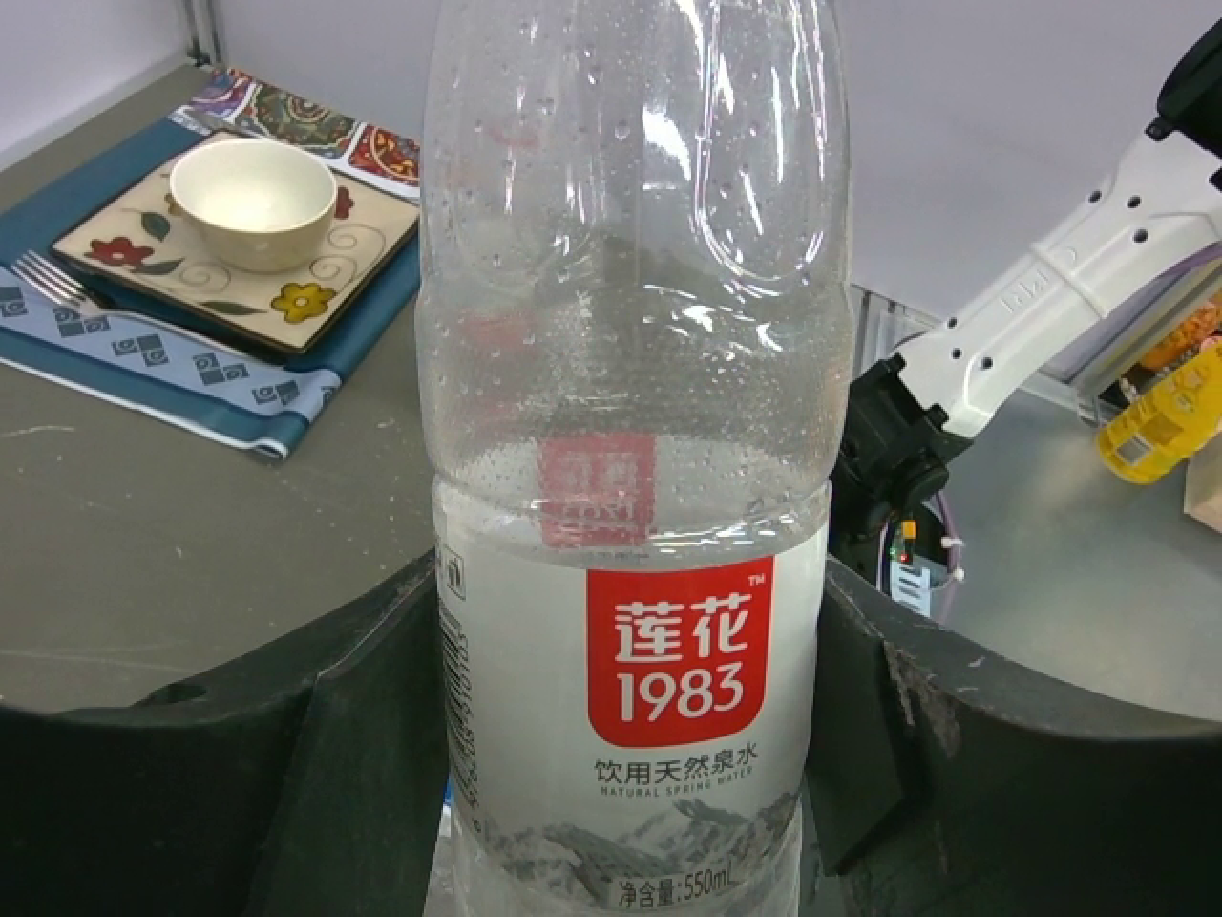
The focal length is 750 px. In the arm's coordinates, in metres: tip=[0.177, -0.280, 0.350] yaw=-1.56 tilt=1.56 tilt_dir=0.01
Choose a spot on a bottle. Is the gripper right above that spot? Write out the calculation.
Bottle: at (631, 480)
Where the gripper would land: (625, 555)
Offset right in the image ≈ -0.011 m
Offset up in the image ≈ -0.025 m (measured parallel to the ground, though from here the point appears above the landing spot)
Image right, in the arm's axes = (cos(yaw), sin(yaw)) = (cos(-1.56), sin(-1.56)) = (0.011, -1.000)
Image up, in the arm's axes = (-sin(yaw), cos(yaw)) = (1.000, 0.011)
Move = offset right × image right + offset up × image up = -0.011 × (0.011, -1.000) + (-0.025) × (1.000, 0.011) = (-0.025, 0.011) m
Goal = tip + move = (0.177, -0.280) + (-0.025, 0.011) = (0.152, -0.269) m
Length of the move = √((-0.025)² + 0.011²) = 0.027 m
Lined up (within 0.02 m)? 0.027 ≥ 0.02, so no
